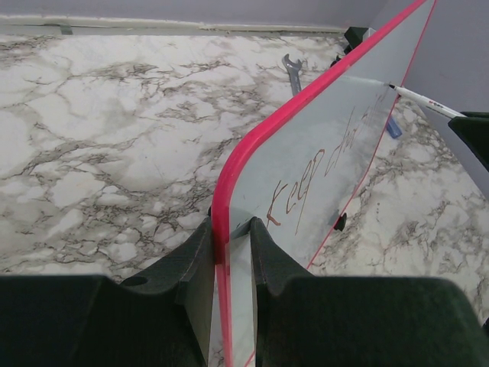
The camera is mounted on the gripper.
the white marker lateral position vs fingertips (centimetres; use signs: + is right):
20
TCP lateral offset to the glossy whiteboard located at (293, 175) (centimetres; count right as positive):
3
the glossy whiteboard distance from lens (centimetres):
17
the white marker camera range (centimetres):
32
